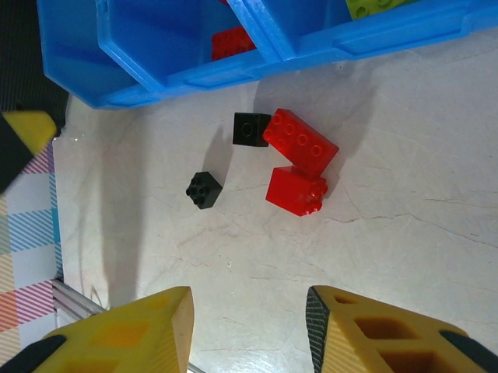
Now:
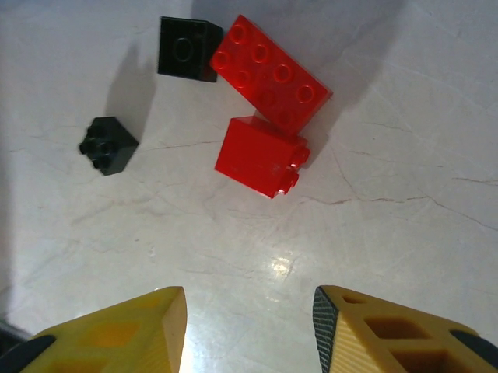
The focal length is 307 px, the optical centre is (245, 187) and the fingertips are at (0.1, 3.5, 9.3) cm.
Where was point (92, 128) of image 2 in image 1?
[194, 179]
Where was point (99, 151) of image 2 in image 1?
[198, 193]
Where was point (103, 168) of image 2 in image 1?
[200, 204]
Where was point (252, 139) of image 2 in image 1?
[286, 179]
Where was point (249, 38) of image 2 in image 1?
[283, 121]
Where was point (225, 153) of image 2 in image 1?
[271, 189]
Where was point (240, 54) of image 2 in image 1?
[278, 130]
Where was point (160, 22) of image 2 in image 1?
[234, 116]
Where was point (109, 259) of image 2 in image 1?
[201, 271]
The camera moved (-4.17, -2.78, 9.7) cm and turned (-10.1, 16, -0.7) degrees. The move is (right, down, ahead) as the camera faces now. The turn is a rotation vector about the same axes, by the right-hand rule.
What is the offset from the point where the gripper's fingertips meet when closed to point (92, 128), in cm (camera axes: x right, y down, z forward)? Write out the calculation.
Match in image 1: (194, 179)
Lens distortion: small
Corrected for the turn = (194, 179) rotated by (10.1, -16, 0.7) degrees = (97, 119)
Shift in y = 119 − 128 = -9 px, too small to triangulate
Depth by eye ≈ 21.8 cm
Right of the camera = (x − centre x) × depth ÷ focal length = (92 − 245) × 21.8 ÷ 307 = -10.9 cm
Down from the camera = (y − centre y) × depth ÷ focal length = (128 − 187) × 21.8 ÷ 307 = -4.2 cm
From the fingertips = (right, down, depth) − fingertips = (-10.9, -4.2, 21.8) − (0.1, 3.5, 9.3) = (-11.0, -7.7, 12.5) cm
Would the fingertips close on that exact spot? no
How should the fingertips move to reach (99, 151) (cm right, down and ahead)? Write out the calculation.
Match in image 1: (198, 193)
Lens distortion: small
Corrected for the turn = (198, 193) rotated by (10.1, -16, 0.7) degrees = (103, 135)
Shift in y = 135 − 151 = -16 px
Pixels from centre = 135 − 187 = -52 px
Depth = (focal length × move down − pixels from centre × move ahead) ÷ shift = (307 × (-2.78) − (-52) × 9.7) ÷ (-16) = (-853.46 − (-504.4)) ÷ (-16) = -349.06 ÷ (-16) = 21.8 cm
Right of the camera = (x − centre x) × depth ÷ focal length = (99 − 245) × 21.8 ÷ 307 = -10.4 cm
Down from the camera = (y − centre y) × depth ÷ focal length = (151 − 187) × 21.8 ÷ 307 = -2.6 cm
From the fingertips = (right, down, depth) − fingertips = (-10.4, -2.6, 21.8) − (0.1, 3.5, 9.3) = (-10.5, -6.1, 12.5) cm
Would the fingertips close on that exact spot? no
